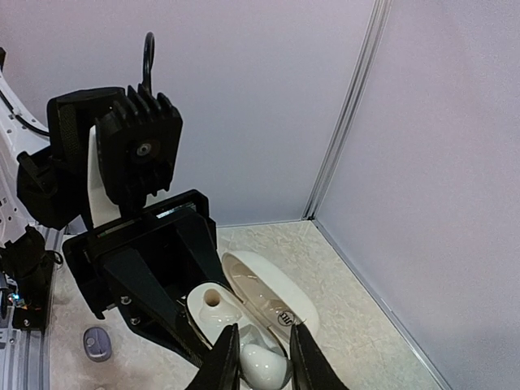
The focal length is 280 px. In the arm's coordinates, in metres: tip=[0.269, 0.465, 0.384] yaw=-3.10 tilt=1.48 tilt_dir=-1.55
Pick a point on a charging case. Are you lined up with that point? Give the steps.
Charging case: pixel (266, 302)
Going straight down, the gripper lands at: (261, 344)
Gap right in the image ≈ 0.001 m
Gap up in the image ≈ 0.016 m
Image right, in the arm's axes = (cos(yaw), sin(yaw)) = (cos(-3.10), sin(-3.10)) = (-0.999, -0.042)
Image up, in the arm's axes = (-sin(yaw), cos(yaw)) = (0.042, -0.999)
Move = gap right × image right + gap up × image up = 0.001 × (-0.999, -0.042) + 0.016 × (0.042, -0.999) = (0.000, -0.016) m
Goal = tip + move = (0.269, 0.465) + (0.000, -0.016) = (0.269, 0.449) m
Distance to move = √(0.000² + (-0.016)²) = 0.016 m
Lined up (within 0.02 m)? 0.016 < 0.02, so yes
